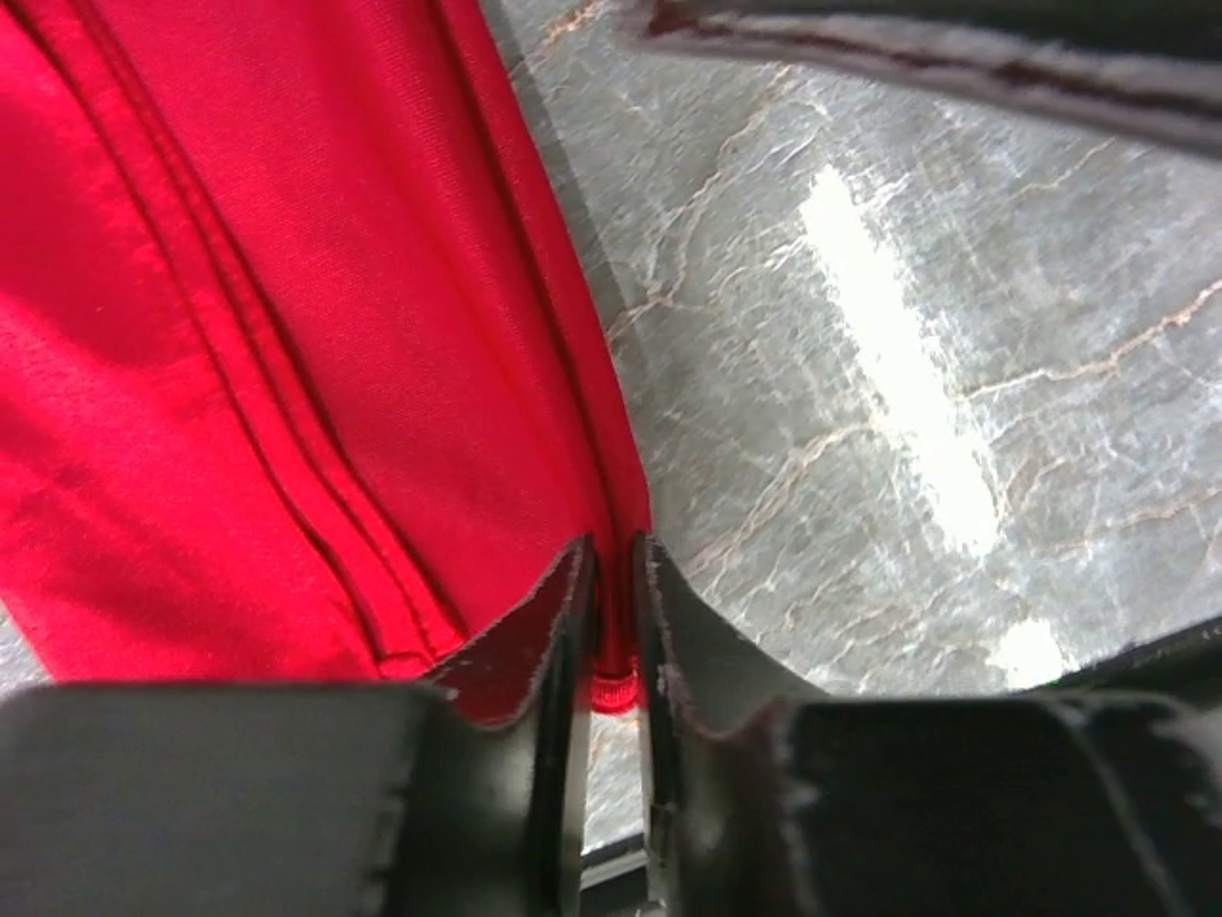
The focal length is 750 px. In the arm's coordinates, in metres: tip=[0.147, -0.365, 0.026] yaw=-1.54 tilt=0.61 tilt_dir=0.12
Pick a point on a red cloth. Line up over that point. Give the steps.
Red cloth: at (312, 405)
Where the gripper would land: (616, 539)
Gap right in the image ≈ -0.062 m
Gap up in the image ≈ 0.028 m
Image right, in the arm's axes = (cos(yaw), sin(yaw)) = (cos(-1.54), sin(-1.54)) = (0.031, -1.000)
Image up, in the arm's axes = (-sin(yaw), cos(yaw)) = (1.000, 0.031)
Move = gap right × image right + gap up × image up = -0.062 × (0.031, -1.000) + 0.028 × (1.000, 0.031) = (0.026, 0.063) m
Target = tip + move = (0.147, -0.365) + (0.026, 0.063) = (0.173, -0.302) m
Distance to move = √(0.026² + 0.063²) = 0.068 m
Lined up before the move (within 0.02 m)? 0.068 ≥ 0.02, so no
